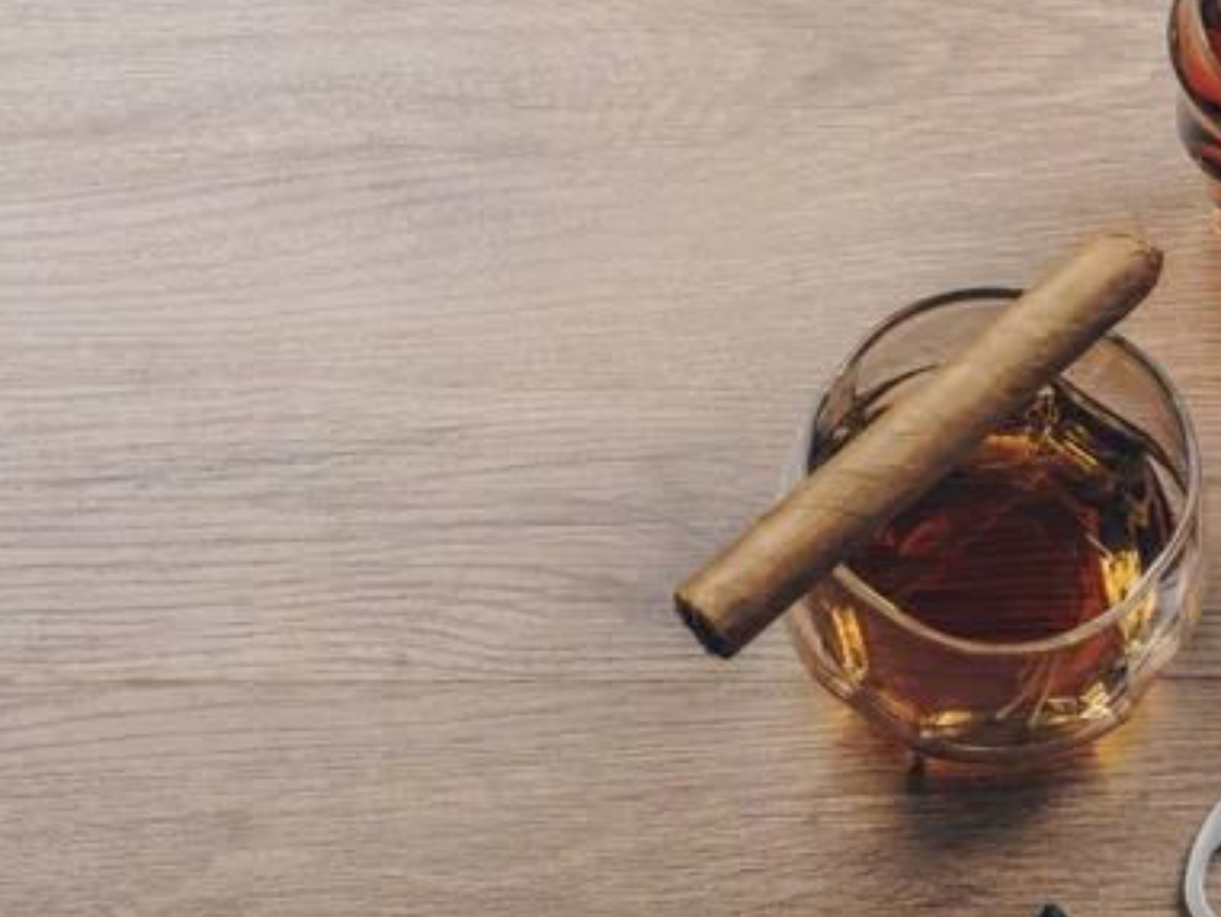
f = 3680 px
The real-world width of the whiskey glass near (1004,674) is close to 8cm.
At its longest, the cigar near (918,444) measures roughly 12cm.
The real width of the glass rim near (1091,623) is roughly 8cm.
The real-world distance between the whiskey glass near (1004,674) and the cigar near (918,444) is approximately 5cm.
